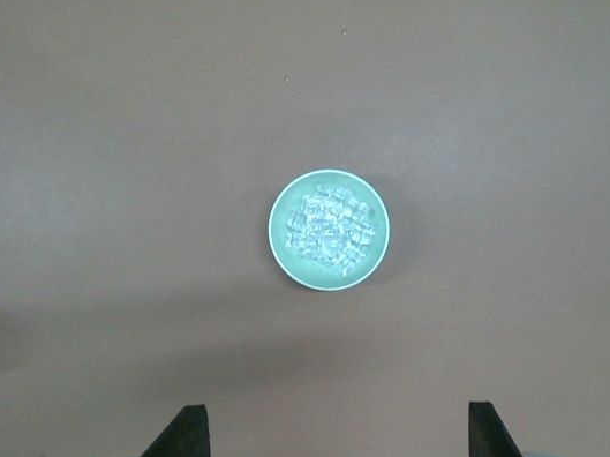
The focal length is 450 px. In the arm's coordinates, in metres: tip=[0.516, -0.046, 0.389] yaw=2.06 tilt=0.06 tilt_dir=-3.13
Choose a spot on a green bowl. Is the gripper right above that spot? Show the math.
Green bowl: pixel (305, 270)
Where the gripper would land: (348, 281)
Offset right in the image ≈ -0.050 m
Offset up in the image ≈ 0.012 m
Image right, in the arm's axes = (cos(yaw), sin(yaw)) = (cos(2.06), sin(2.06)) = (-0.470, 0.883)
Image up, in the arm's axes = (-sin(yaw), cos(yaw)) = (-0.883, -0.470)
Move = offset right × image right + offset up × image up = -0.050 × (-0.470, 0.883) + 0.012 × (-0.883, -0.470) = (0.013, -0.050) m
Goal = tip + move = (0.516, -0.046) + (0.013, -0.050) = (0.529, -0.096) m
Length of the move = √(0.013² + (-0.050)²) = 0.052 m
Lined up (within 0.02 m)? 0.052 ≥ 0.02, so no
